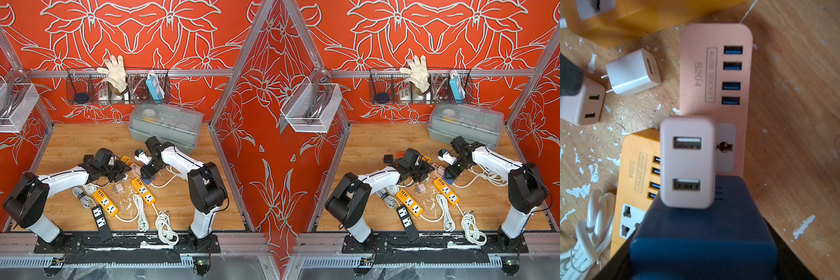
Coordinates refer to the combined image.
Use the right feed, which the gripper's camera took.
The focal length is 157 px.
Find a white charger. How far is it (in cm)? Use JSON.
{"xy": [632, 72], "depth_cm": 12.8}
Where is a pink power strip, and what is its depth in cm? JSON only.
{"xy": [714, 72], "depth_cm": 10.5}
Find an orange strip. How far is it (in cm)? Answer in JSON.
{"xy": [638, 174], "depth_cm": 13.0}
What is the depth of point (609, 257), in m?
0.195
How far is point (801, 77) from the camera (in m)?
0.127
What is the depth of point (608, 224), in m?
0.169
